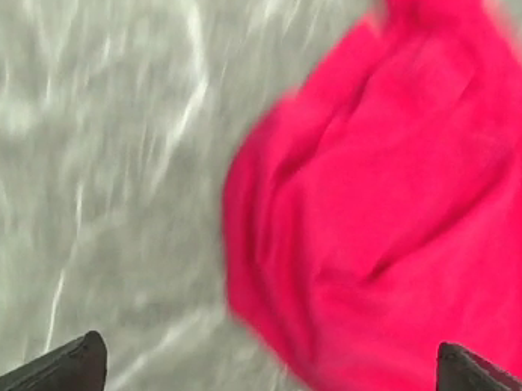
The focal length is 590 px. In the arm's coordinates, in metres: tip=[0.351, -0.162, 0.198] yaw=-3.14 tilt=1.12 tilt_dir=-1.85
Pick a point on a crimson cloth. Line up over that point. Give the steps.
Crimson cloth: pixel (412, 207)
Where the gripper would land: (105, 364)
Error right in the picture ~ 0.180 m
Error up in the picture ~ 0.105 m
Picture right, in the arm's axes = (cos(yaw), sin(yaw)) = (cos(-3.14), sin(-3.14)) = (-1.000, -0.002)
Picture up, in the arm's axes = (-sin(yaw), cos(yaw)) = (0.002, -1.000)
Move = error right * picture right + error up * picture up = 0.180 * (-1.000, -0.002) + 0.105 * (0.002, -1.000) = (-0.180, -0.105) m
Goal = tip + move = (0.351, -0.162) + (-0.180, -0.105) = (0.171, -0.267) m
Distance to move = sqrt((-0.180)**2 + (-0.105)**2) = 0.208 m
Lined up already (within 0.02 m)? 0.208 >= 0.02, so no
